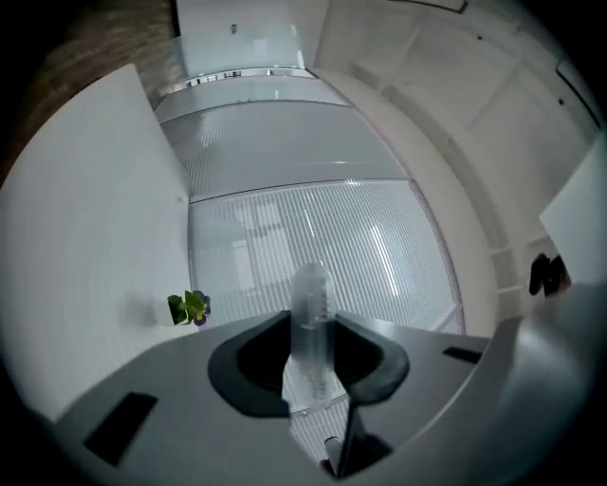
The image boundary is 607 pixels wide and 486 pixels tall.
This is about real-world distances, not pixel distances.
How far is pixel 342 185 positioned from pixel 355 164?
22.9cm

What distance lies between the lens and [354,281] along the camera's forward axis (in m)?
0.609

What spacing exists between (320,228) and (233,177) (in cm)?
50.4

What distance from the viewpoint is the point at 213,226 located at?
1.846 feet

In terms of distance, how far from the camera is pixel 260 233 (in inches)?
23.38

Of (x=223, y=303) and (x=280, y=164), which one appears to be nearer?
(x=223, y=303)

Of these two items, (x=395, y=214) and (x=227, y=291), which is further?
(x=395, y=214)

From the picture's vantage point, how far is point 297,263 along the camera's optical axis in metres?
0.588

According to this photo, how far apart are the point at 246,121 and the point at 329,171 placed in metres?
0.713

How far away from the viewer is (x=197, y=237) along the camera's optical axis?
21.08 inches

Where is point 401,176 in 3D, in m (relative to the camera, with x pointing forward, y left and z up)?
(0.901, -0.737, 0.503)

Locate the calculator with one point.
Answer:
[312,295]

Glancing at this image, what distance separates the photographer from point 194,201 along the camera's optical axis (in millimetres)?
575

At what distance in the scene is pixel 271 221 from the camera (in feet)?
2.031

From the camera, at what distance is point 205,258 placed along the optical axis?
20.43 inches

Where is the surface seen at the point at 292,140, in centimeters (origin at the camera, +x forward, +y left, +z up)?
(79.9, 7.4, 65.7)

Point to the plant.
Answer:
[190, 307]

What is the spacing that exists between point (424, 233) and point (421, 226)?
0.048 metres

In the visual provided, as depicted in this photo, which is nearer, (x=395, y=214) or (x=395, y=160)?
(x=395, y=214)
